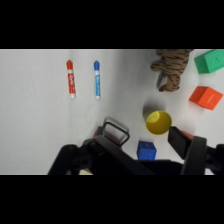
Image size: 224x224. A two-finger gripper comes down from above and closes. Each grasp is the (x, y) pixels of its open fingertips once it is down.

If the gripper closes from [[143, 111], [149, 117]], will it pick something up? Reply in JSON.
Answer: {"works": true}

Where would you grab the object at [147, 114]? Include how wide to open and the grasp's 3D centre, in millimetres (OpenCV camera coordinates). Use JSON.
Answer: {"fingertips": [[145, 110], [150, 115]], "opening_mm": 28, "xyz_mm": [119, -1, 405]}

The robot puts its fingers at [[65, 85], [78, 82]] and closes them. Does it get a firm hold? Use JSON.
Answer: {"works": true}

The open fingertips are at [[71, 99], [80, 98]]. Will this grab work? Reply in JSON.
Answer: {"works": false, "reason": "off_balance"}

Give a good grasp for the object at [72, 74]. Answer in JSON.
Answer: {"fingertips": [[66, 80], [77, 79]]}

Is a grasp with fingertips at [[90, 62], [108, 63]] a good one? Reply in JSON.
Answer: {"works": false, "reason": "off_balance"}

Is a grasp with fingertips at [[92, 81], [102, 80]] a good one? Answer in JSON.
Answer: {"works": true}

